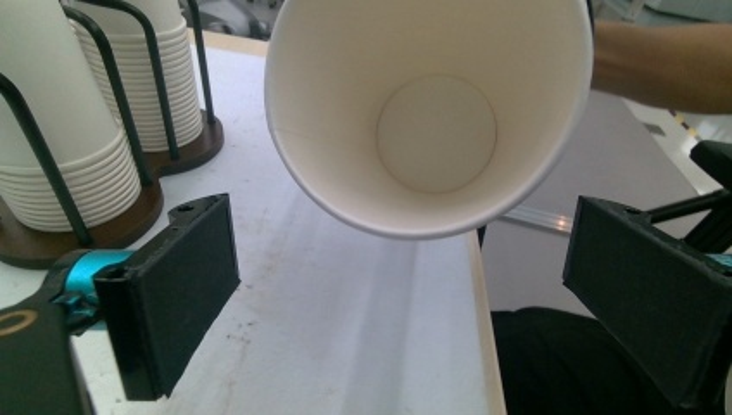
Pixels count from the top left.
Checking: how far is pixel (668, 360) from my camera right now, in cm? It's roughly 6.9 cm from the lens.
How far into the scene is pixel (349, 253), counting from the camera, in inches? Roughly 11.1 in from the viewpoint.
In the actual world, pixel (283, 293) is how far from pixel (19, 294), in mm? I get 152 mm.
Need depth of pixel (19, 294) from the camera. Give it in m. 0.219 m from the camera.
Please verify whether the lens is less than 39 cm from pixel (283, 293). yes
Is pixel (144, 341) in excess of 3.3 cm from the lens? yes
